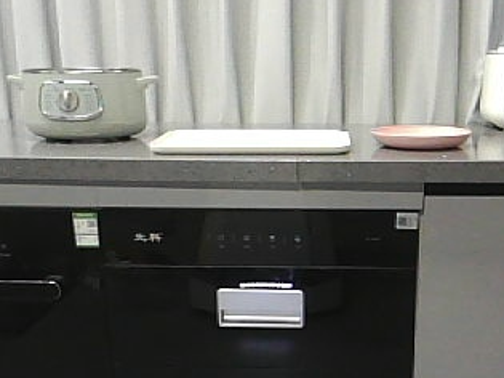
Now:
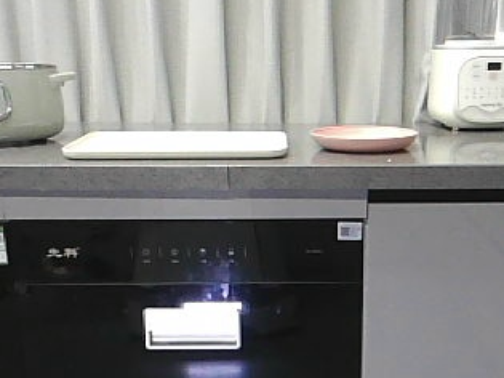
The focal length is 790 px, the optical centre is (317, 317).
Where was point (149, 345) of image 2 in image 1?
[221, 322]
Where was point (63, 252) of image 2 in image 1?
[148, 236]
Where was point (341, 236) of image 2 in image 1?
[399, 225]
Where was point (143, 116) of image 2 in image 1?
[214, 116]
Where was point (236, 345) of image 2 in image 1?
[299, 324]
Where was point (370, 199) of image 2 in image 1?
[426, 192]
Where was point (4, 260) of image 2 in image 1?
[96, 243]
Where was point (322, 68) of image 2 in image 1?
[381, 72]
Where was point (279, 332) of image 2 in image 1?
[339, 313]
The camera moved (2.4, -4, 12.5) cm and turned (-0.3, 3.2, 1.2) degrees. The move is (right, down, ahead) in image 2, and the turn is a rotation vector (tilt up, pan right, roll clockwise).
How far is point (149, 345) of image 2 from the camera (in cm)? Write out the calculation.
In image 1: (221, 322)
Lens distortion: small
Without the rotation = (221, 322) rotated by (0.3, -3.2, -1.2) degrees = (176, 320)
Shift in x = 176 - 149 = 27 px
Pixels from centre = 176 - 317 = -141 px
Depth = (focal length * move right - pixels from centre * move ahead) / shift = (790 * 2.4 - (-141) * 12.5) / 27 = (1896 - (-1762.5)) / 27 = 3658.5 / 27 = 135.5 cm
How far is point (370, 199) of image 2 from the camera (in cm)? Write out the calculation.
In image 1: (426, 192)
Lens distortion: small
Without the rotation = (426, 192) rotated by (0.3, -3.2, -1.2) degrees = (379, 187)
Shift in y = 187 - 199 = -12 px
Pixels from centre = 187 - 317 = -130 px
Depth = (focal length * move down - pixels from centre * move ahead) / shift = (790 * (-4) - (-130) * 12.5) / (-12) = (-3160 - (-1625)) / (-12) = -1535 / (-12) = 127.9 cm
